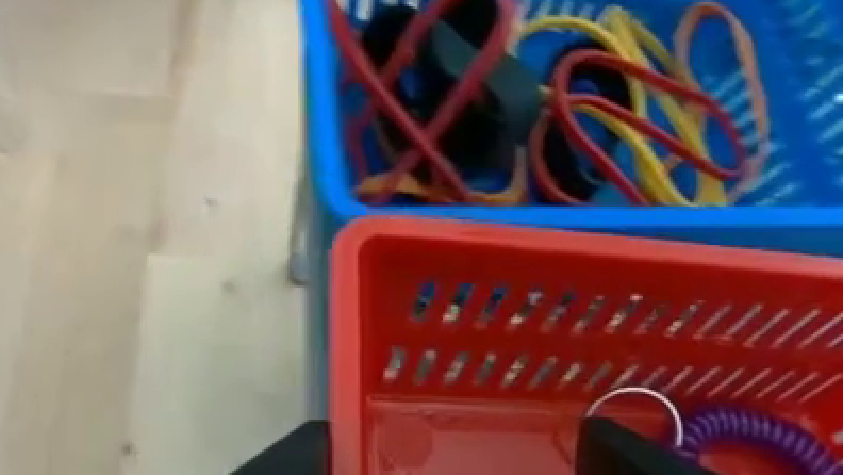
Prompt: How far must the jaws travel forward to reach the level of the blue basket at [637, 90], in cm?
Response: 10.6 centimetres from the fingertips.

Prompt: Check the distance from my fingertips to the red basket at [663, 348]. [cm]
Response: Roughly 6.8 centimetres.

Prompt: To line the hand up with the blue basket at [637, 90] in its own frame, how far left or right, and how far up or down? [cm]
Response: The gripper should go 5.9 centimetres right and 5.1 centimetres up.

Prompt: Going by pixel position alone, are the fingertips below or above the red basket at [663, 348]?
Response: The fingertips appear below the red basket at [663, 348] in the photo.

